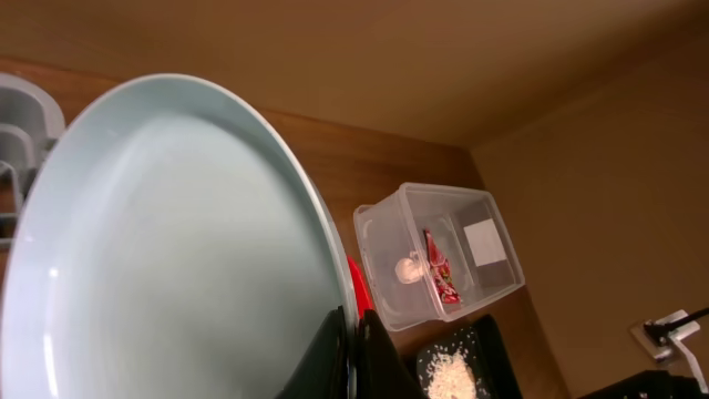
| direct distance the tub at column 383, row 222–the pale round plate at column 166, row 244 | 37 cm |
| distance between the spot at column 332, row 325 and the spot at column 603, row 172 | 89 cm |
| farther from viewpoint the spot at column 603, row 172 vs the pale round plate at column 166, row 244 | The spot at column 603, row 172 |
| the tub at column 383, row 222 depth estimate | 47 cm |
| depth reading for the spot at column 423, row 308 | 44 cm |
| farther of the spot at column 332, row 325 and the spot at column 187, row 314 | The spot at column 187, row 314 |
